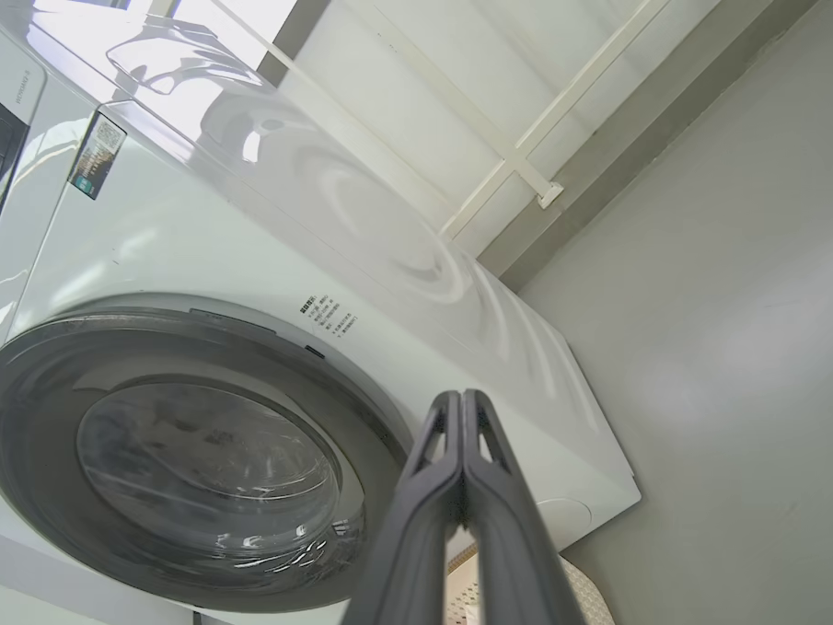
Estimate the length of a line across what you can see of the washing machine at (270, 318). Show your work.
Physical size ≈ 64.3 cm
Edges: (182, 603), (327, 135)
Apparent size = √((327 - 182)² + (603 - 135)²) = 490 px
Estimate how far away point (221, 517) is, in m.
0.582
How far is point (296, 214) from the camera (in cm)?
42.2
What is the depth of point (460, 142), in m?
1.210
